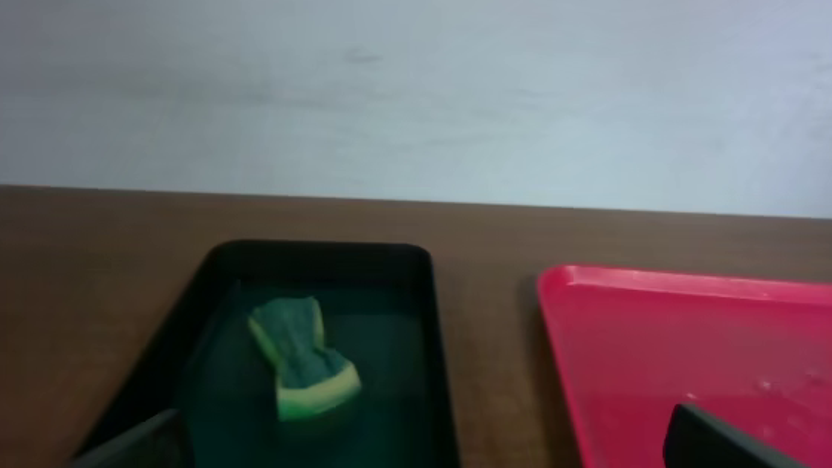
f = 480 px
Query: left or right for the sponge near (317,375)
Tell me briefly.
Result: Pretty sure it's left.
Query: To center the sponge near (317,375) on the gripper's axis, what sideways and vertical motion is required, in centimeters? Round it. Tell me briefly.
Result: You'd move 7 cm to the left and 13 cm down.
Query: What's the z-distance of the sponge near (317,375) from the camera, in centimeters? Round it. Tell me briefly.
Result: I'd say 31 cm.
